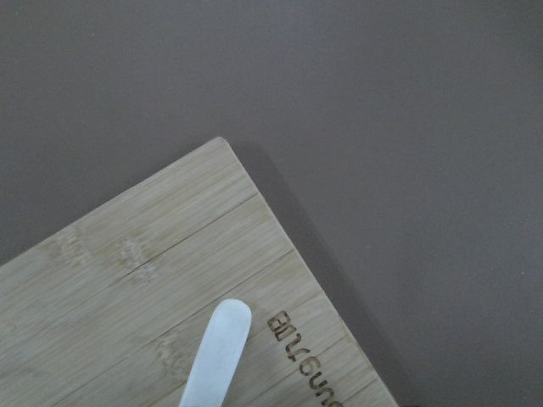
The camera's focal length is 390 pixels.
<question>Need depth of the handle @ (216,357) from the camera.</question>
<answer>Somewhere near 16.0 centimeters.</answer>
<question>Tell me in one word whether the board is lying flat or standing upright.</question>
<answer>Flat</answer>
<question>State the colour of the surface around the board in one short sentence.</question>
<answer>The surface is brownish grey.</answer>
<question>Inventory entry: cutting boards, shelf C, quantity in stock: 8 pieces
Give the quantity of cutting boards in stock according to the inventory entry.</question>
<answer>8 pieces</answer>
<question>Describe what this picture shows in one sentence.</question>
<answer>A wooden board with dark lettering near its edge rests on a plain surface, with the rounded end of a pale, slender object over it.</answer>
